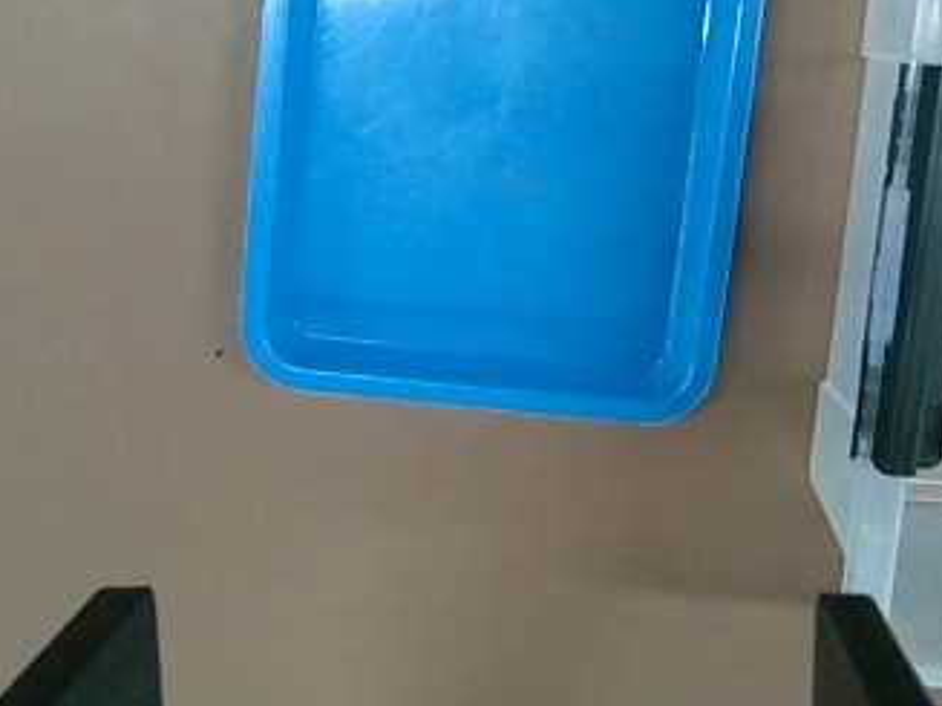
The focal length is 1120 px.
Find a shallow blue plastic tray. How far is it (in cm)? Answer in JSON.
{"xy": [505, 90], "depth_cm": 62.3}
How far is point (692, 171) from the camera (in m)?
0.63
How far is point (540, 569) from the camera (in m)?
0.67
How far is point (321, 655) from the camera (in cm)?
67.2
